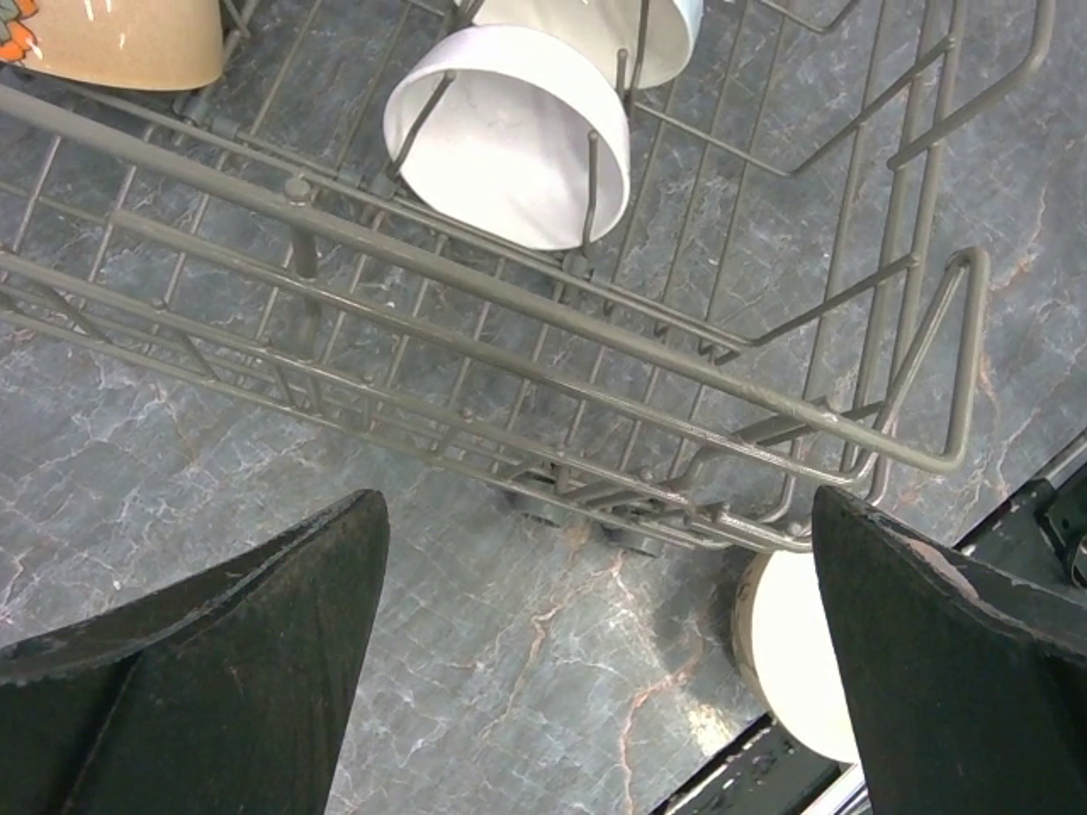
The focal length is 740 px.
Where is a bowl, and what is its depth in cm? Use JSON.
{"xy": [496, 157], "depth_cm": 35.5}
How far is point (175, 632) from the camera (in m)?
0.08
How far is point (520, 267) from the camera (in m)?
0.40
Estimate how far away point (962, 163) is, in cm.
51.2
